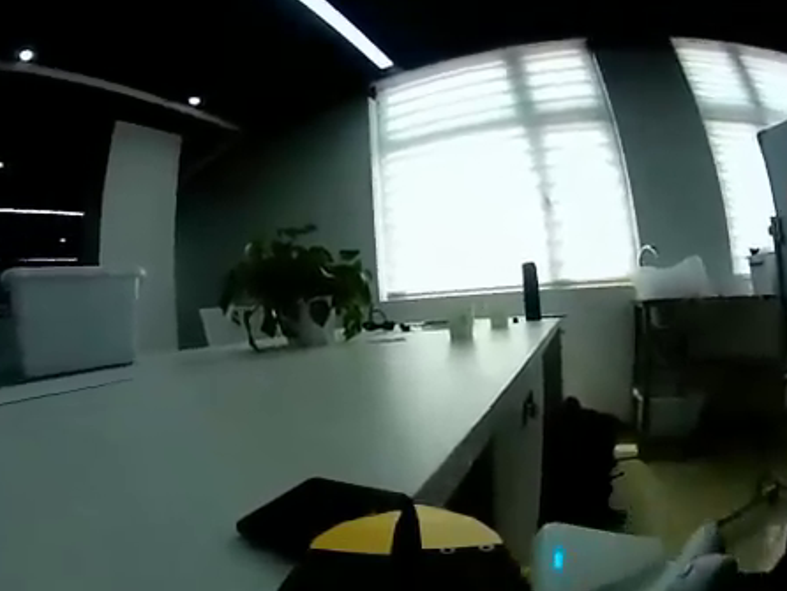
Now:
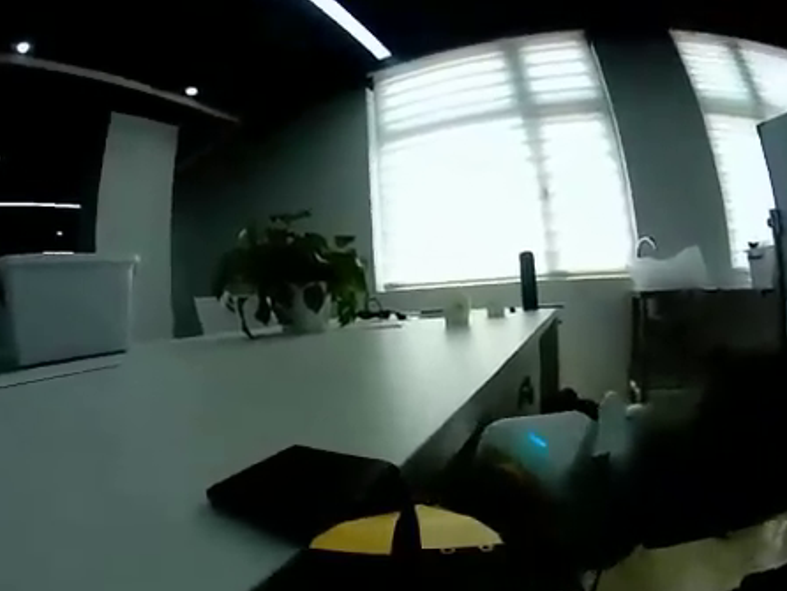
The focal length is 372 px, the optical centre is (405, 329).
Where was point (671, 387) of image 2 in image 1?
[673, 395]
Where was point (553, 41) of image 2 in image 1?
[554, 49]
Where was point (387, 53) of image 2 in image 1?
[389, 63]
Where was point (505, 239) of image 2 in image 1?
[507, 247]
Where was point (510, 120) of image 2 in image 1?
[512, 129]
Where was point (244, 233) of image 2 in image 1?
[249, 247]
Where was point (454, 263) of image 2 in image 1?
[457, 273]
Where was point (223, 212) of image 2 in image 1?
[226, 221]
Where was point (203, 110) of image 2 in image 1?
[207, 119]
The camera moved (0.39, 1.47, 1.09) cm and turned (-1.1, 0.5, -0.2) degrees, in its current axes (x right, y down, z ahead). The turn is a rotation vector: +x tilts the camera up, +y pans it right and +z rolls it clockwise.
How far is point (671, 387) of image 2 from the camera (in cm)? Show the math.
In image 1: (673, 395)
Lens distortion: too large to triangulate
Estimated depth ≈ 152.9 cm
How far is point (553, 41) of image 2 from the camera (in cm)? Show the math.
In image 1: (554, 49)
Lens distortion: too large to triangulate
Estimated depth ≈ 189.1 cm
